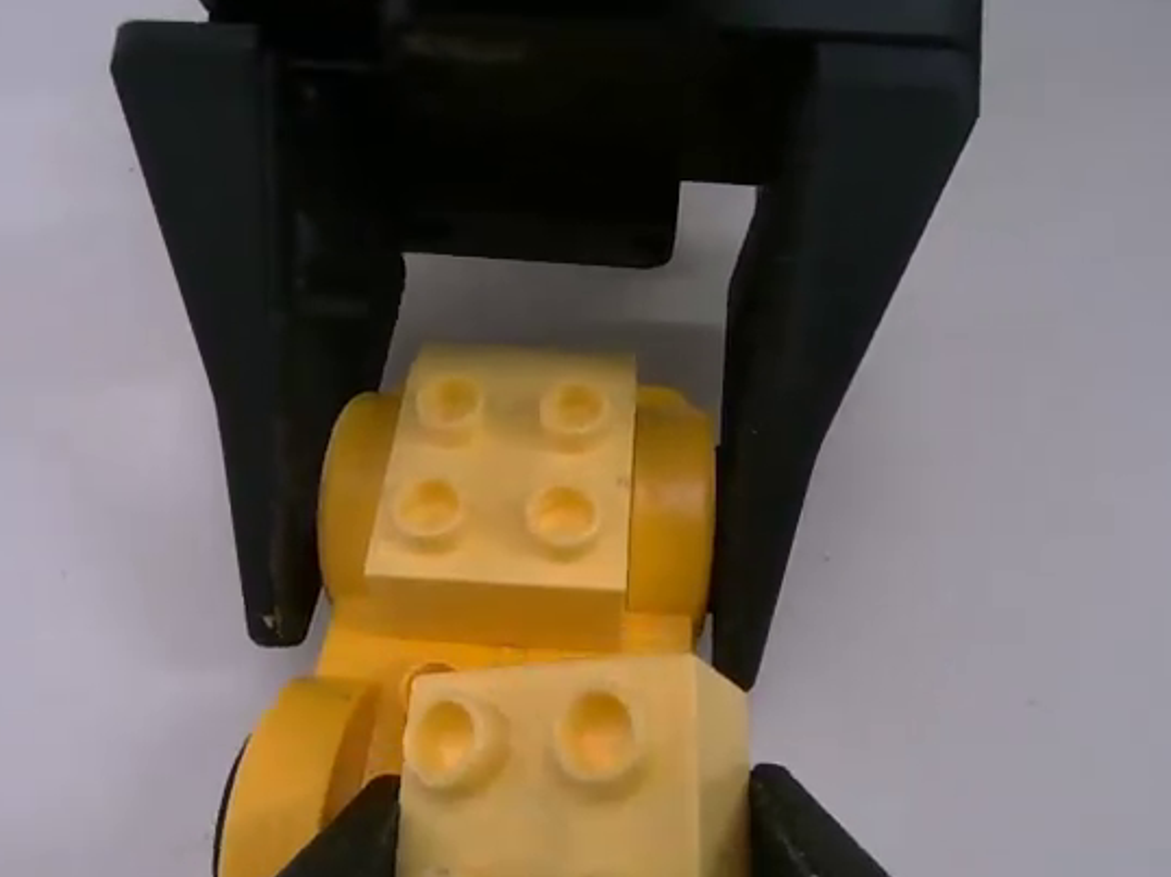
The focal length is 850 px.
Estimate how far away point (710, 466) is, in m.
0.12
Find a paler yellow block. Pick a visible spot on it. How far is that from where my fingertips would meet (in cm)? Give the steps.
Where the fingertips would meet: at (580, 817), depth ≈ 9.5 cm
Paler yellow block: at (573, 869), depth ≈ 7.8 cm
Forward = object depth − fingertip depth = 7.8 − 9.5 = -1.7 cm
Right of the fingertips ≈ -0.1 cm
Down from the fingertips ≈ -0.1 cm
Straight-line distance = √(forward² + right² + down²) = √((-1.7)² + (-0.1)² + (-0.1)²) = 1.7 cm
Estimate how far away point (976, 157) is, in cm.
20.4
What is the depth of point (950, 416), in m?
0.16
